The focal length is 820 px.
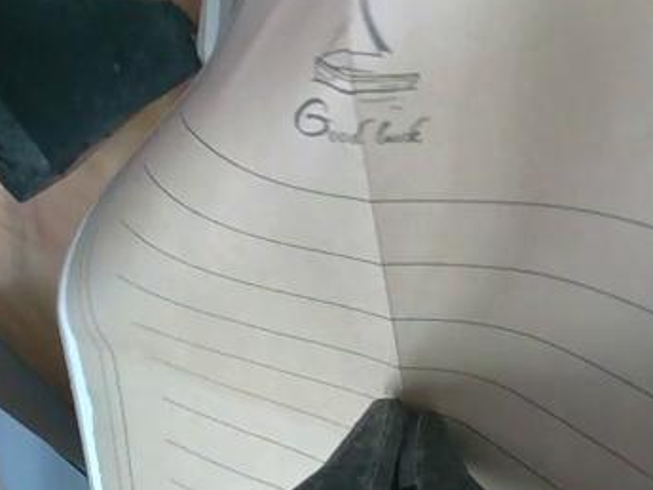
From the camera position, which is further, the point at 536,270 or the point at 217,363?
the point at 217,363

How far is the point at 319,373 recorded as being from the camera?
169 mm

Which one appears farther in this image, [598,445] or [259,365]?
[259,365]

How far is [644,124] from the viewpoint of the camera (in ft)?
0.33

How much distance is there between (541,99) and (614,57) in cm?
1.3

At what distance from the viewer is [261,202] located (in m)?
0.17

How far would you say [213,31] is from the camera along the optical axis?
0.18m

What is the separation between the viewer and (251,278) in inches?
7.13

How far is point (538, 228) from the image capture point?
117 millimetres

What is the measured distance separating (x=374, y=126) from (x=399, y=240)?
20 millimetres

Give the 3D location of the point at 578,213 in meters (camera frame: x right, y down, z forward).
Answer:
(0.035, -0.004, 0.110)

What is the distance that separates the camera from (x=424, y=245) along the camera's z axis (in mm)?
138

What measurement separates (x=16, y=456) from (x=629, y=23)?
385 mm

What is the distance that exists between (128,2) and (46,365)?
0.20 meters

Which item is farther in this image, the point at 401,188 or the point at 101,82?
the point at 101,82

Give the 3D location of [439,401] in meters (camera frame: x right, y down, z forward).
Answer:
(0.020, 0.028, 0.141)

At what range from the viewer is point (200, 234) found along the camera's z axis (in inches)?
7.64

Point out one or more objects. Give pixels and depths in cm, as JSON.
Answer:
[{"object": "letter", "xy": [631, 116], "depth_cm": 10.1}]
